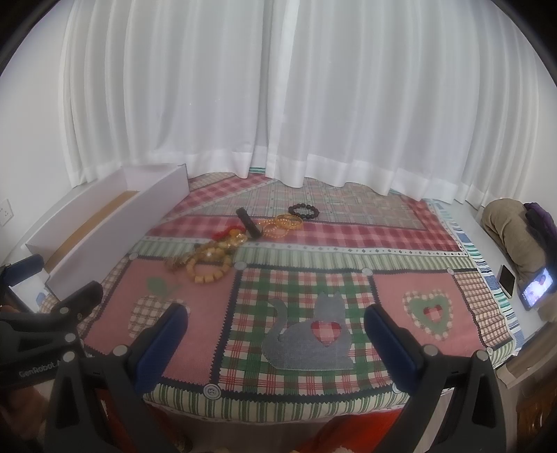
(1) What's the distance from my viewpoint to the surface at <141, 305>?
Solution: About 309 mm
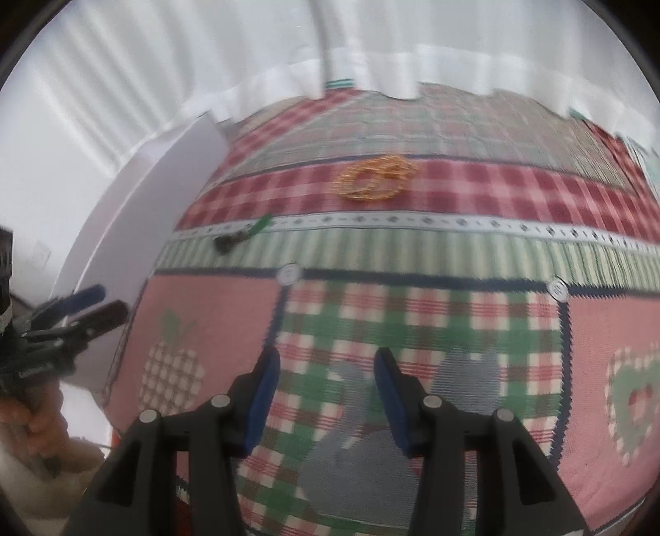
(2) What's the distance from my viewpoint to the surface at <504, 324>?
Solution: About 155 mm
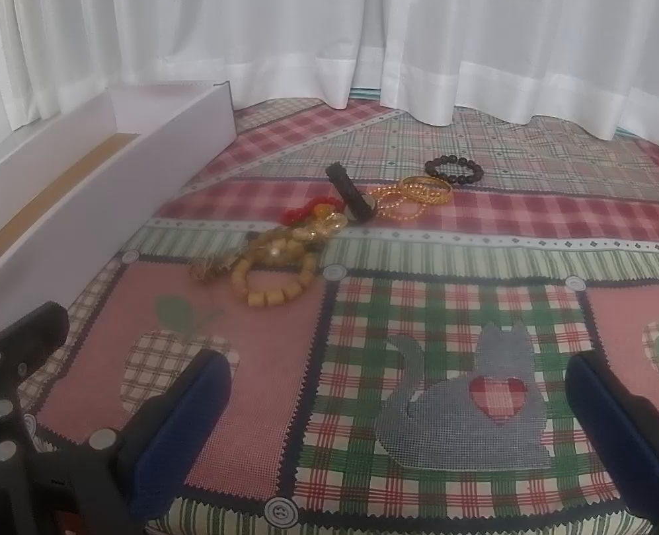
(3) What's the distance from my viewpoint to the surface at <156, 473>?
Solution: About 75 mm
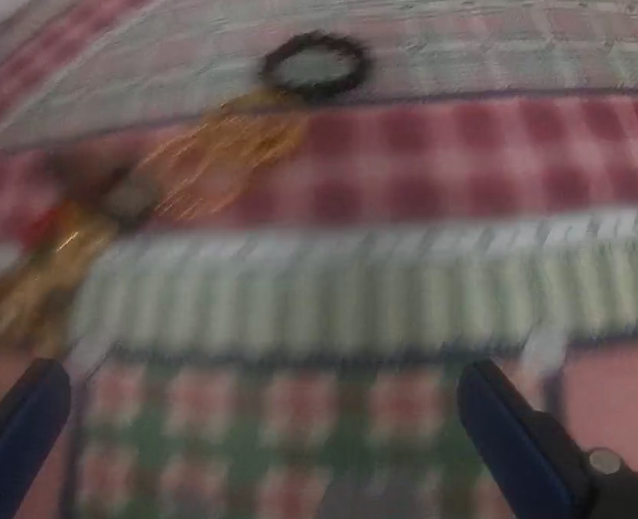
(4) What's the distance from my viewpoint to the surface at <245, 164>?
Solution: About 283 mm
